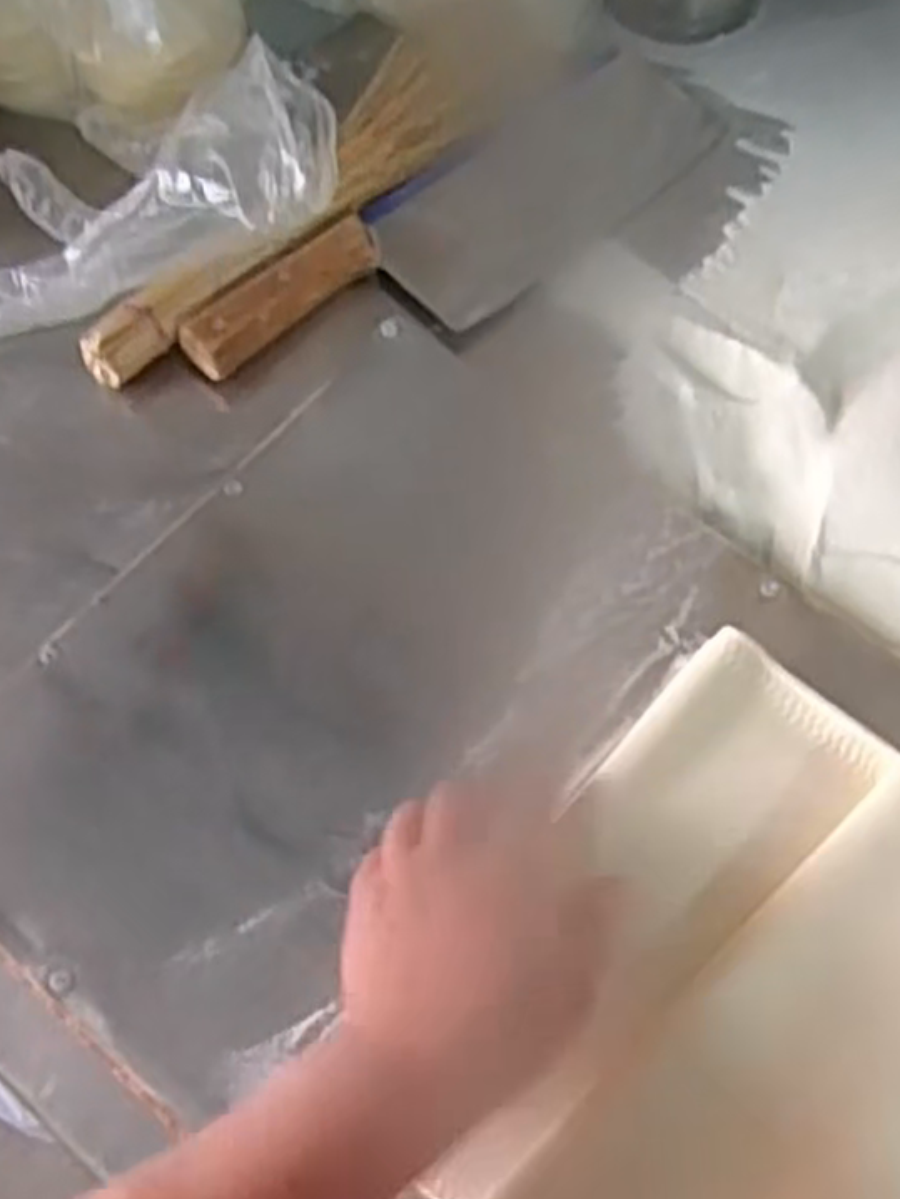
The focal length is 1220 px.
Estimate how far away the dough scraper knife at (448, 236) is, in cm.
65.3
